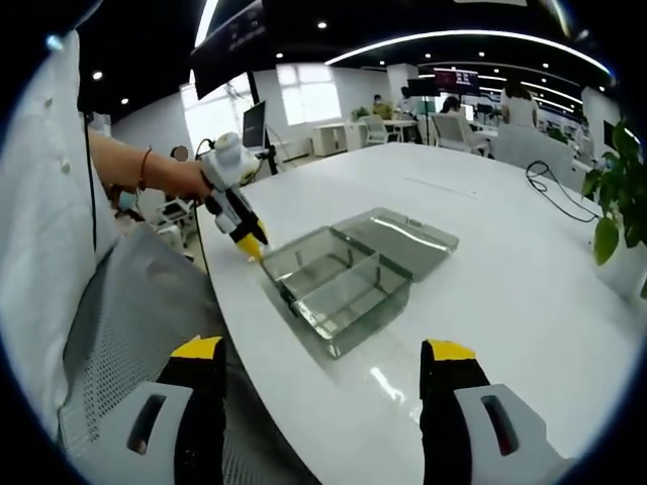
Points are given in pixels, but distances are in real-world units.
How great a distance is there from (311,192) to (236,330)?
0.451 m

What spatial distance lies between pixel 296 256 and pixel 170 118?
5128 mm

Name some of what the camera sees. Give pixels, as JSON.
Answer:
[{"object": "box", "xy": [333, 278]}]

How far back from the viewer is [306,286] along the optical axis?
0.944 feet

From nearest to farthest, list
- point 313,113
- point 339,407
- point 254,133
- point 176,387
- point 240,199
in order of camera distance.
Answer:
point 176,387
point 339,407
point 240,199
point 254,133
point 313,113

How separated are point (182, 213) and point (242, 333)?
8.163 feet

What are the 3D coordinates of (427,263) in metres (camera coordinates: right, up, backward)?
(0.128, -0.020, -0.245)

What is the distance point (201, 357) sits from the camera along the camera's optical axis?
0.109 m

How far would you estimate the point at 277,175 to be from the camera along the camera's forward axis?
0.861 meters

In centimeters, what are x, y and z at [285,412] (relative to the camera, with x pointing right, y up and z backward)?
(-3.5, -15.1, -15.0)

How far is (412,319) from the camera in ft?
0.702

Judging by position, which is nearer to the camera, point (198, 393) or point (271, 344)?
point (198, 393)

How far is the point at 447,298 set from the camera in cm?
22.5

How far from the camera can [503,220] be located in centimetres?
32.9

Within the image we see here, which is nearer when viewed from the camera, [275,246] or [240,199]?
[240,199]

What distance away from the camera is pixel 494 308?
7.48 inches

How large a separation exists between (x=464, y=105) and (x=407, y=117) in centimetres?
177.1

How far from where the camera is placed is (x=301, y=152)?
4.893 metres
